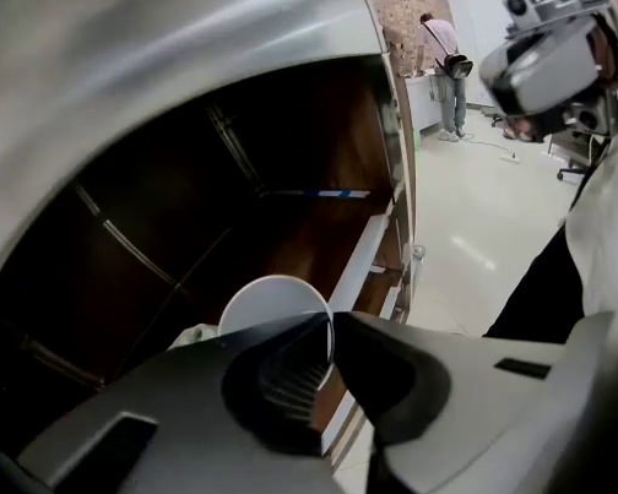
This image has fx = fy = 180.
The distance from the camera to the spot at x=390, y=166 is 277 mm.
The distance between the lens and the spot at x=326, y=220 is 341 mm.
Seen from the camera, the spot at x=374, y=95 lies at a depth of 196 mm.
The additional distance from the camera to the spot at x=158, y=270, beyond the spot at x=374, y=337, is 281 mm.
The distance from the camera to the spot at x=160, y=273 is 362 mm.
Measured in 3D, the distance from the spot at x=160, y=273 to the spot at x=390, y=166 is 524 mm.
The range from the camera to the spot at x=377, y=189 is 331 mm.
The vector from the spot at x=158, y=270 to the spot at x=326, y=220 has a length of 387 mm.
